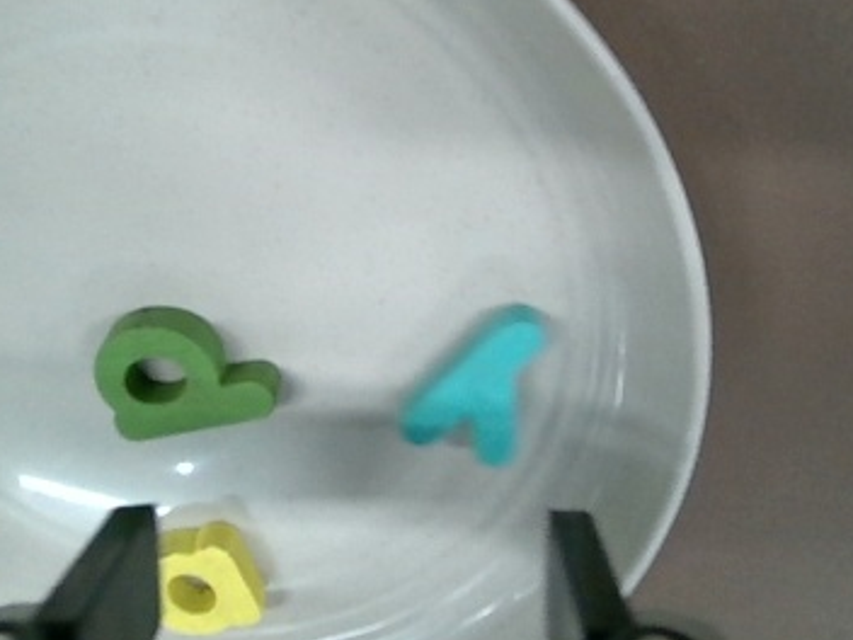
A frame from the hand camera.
[INFO] the beige plate at 3,66 horizontal side vs hand: left
[INFO] fingertip approach distance the beige plate at 3,66: 0.8 cm
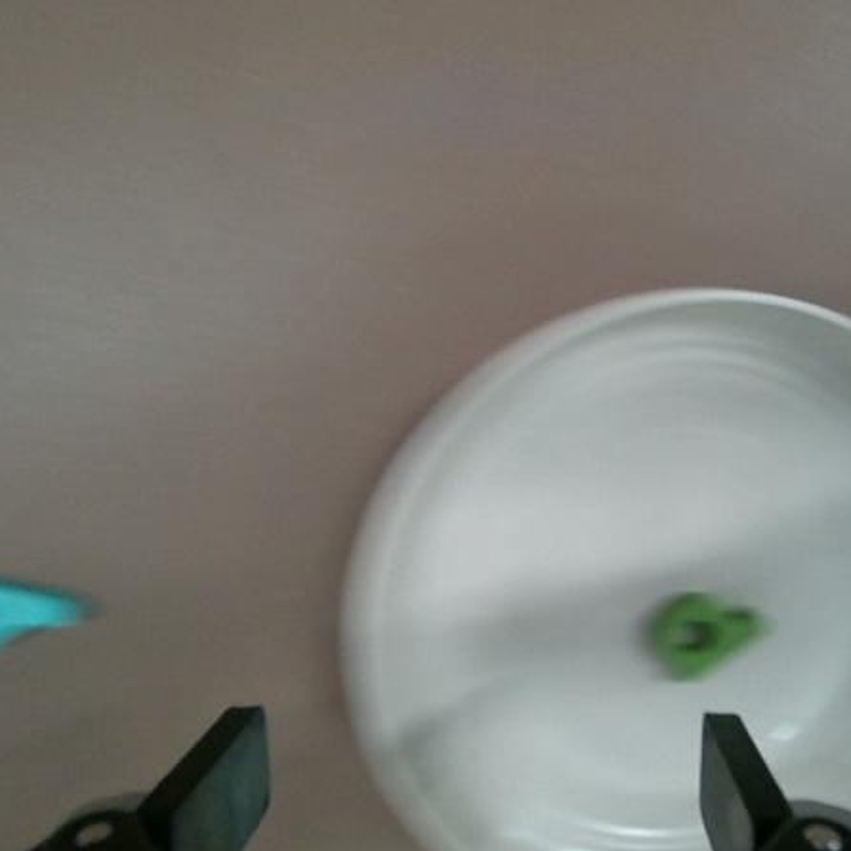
[INFO] the beige plate at 535,575 horizontal side vs hand: right
[INFO] fingertip approach distance the beige plate at 535,575: 6.5 cm
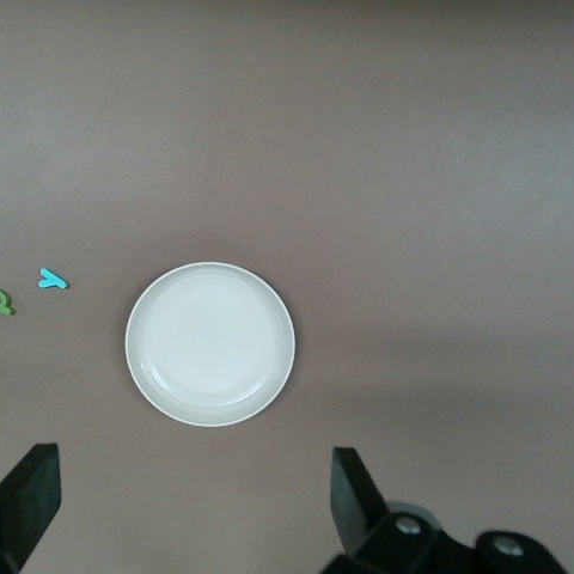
[INFO] fingertip approach distance the beige plate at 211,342: 39.3 cm
